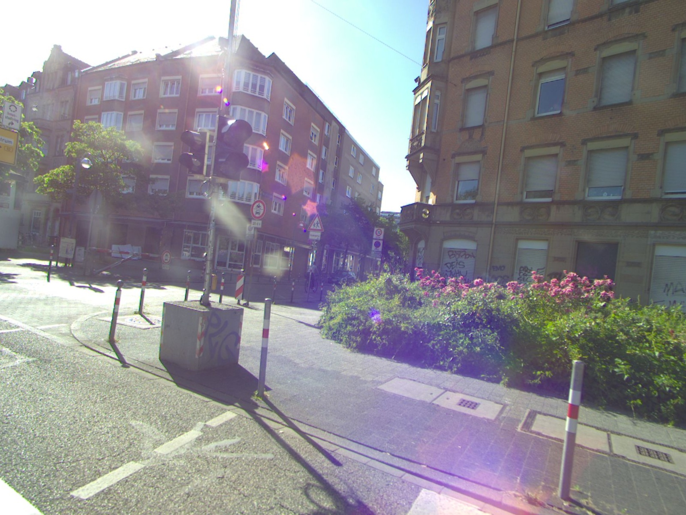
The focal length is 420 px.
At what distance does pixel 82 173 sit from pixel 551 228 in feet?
71.1

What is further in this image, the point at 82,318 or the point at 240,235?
the point at 240,235

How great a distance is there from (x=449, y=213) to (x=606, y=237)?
6440 millimetres

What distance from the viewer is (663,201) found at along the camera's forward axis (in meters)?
14.6

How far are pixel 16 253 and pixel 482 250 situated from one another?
77.5 ft

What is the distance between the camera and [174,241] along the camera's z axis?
34.2 m

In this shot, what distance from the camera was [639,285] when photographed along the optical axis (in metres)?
14.8

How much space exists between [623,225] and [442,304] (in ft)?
35.2

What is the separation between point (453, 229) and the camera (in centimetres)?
1987

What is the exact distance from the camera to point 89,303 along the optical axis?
9770mm

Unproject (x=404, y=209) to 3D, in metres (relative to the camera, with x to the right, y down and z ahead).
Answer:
(3.17, -2.42, 22.37)

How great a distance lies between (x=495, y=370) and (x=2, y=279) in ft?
46.0

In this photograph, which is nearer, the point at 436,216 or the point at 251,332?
the point at 251,332

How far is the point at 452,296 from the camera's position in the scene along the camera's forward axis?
29.5ft

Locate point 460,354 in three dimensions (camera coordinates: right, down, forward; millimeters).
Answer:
(1920, 1529, 6975)

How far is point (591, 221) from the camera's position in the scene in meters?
16.1

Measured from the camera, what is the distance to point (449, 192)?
66.3 ft

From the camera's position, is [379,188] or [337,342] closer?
[337,342]

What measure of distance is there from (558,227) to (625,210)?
219 centimetres

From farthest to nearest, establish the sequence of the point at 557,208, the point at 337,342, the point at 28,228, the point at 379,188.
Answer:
1. the point at 379,188
2. the point at 28,228
3. the point at 557,208
4. the point at 337,342

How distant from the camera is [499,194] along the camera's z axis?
18583 millimetres

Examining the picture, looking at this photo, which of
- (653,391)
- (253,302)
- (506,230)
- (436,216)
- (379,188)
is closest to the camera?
(653,391)

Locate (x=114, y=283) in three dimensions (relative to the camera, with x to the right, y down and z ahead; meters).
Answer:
(-8.50, 0.91, 15.35)
